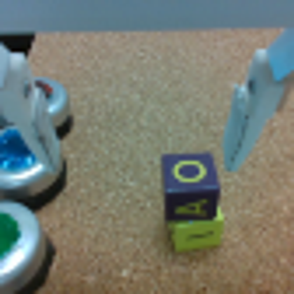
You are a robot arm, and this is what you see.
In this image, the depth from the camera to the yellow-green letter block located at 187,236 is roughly 26 centimetres.
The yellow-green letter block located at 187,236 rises 3 centimetres from the table.
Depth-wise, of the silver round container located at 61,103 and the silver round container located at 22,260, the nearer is the silver round container located at 22,260.
